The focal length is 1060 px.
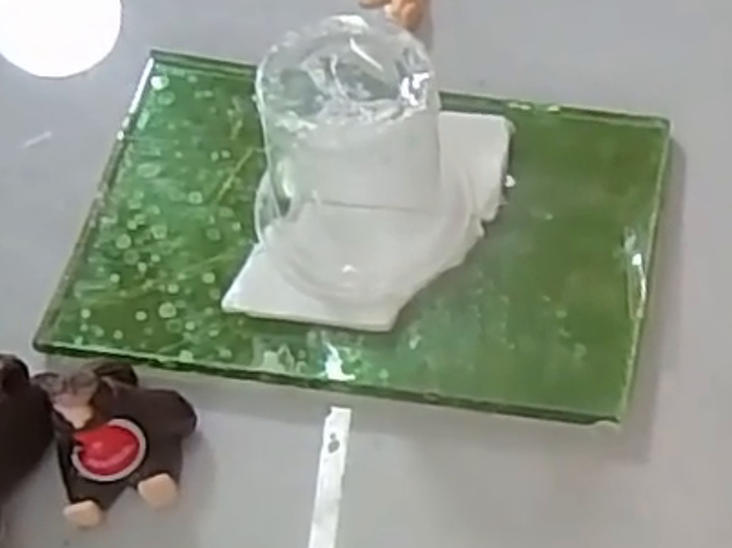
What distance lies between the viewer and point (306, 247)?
0.621 feet

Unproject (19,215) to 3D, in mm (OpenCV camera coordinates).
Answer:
(-67, -12, 210)

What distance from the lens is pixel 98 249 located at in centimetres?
19.7

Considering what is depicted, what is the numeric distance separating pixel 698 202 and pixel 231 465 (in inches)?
3.87

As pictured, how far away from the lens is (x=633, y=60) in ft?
0.722

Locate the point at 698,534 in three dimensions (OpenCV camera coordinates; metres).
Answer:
(0.052, 0.041, 0.166)

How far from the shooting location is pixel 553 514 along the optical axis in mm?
170

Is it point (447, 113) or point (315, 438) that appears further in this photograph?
point (447, 113)

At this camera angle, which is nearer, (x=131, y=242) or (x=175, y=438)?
(x=175, y=438)

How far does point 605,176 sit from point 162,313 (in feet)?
0.278

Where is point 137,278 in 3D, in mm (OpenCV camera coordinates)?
(-41, 1, 193)

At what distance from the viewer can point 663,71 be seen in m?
0.219

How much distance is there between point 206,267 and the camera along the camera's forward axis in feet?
0.633

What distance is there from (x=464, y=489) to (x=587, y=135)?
0.240ft

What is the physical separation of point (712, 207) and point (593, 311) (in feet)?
0.120

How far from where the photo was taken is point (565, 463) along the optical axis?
0.572 feet

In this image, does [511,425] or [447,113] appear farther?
[447,113]

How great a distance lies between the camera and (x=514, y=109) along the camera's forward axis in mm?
205

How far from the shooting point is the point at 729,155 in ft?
0.674
